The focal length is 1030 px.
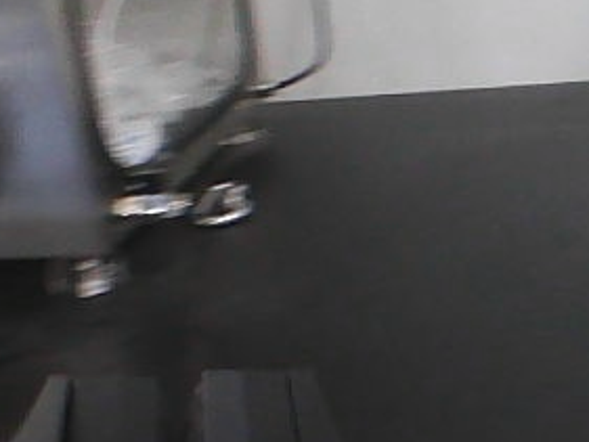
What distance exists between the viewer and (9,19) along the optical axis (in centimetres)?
60.1

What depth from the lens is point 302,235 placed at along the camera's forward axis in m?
0.75

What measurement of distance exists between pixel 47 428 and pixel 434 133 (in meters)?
0.87

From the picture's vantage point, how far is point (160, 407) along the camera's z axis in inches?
4.27

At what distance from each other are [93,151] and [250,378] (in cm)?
54.6

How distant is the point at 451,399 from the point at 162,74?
1.375 ft

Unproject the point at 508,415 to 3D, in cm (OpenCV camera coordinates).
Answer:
(9.7, 8.9, 49.3)

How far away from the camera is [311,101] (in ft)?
3.77

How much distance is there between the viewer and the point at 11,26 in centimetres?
60.2

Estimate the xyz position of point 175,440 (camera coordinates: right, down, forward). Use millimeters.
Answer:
(-12, 22, 105)

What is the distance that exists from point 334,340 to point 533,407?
126 millimetres

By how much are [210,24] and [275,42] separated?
0.744ft

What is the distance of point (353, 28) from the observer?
1112 millimetres

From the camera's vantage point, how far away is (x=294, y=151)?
95.6 centimetres

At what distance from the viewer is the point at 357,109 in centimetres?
108.2

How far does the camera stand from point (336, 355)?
569 mm

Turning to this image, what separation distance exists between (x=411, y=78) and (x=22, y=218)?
1.872 feet

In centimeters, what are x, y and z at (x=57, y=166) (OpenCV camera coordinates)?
(-14.9, -3.4, 64.0)
